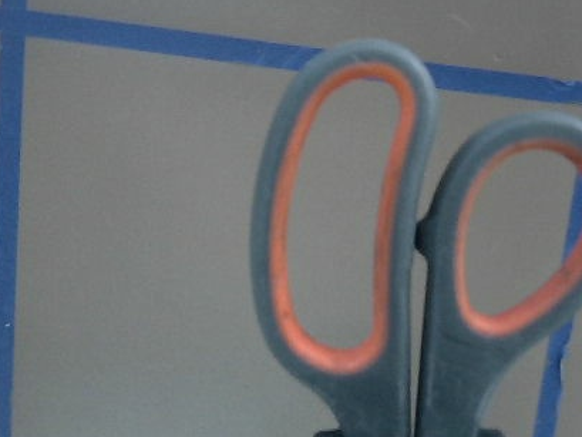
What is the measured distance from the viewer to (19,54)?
274mm

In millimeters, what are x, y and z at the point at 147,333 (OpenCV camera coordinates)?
(-61, 49, 288)

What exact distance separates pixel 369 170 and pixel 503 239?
65 mm

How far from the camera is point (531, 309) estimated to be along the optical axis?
0.450 feet

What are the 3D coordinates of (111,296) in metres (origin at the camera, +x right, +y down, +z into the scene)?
(-0.075, 0.033, 0.286)

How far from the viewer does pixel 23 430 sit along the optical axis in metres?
0.298

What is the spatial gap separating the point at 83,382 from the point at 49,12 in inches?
6.02

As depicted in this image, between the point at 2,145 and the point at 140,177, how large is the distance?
0.056 m

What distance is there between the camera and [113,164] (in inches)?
10.95

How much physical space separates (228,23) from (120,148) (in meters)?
0.067

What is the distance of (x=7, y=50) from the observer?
0.900 ft

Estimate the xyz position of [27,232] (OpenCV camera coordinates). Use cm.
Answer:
(-10.8, 0.6, 28.4)

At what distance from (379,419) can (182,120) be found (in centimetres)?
17.2

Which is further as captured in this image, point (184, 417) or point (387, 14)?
point (184, 417)

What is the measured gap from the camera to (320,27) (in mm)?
268

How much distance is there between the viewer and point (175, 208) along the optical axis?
0.280m

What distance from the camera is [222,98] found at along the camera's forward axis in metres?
0.273

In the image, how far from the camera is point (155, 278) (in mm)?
284

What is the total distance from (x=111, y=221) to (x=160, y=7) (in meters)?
0.088

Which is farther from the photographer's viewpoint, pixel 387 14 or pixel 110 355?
pixel 110 355
